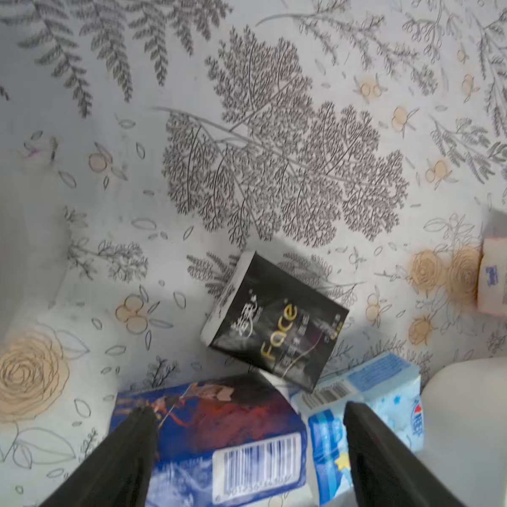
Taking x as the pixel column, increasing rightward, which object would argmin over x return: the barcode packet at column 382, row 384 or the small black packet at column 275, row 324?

the small black packet

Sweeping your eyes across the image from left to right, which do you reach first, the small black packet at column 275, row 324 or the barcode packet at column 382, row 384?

the small black packet

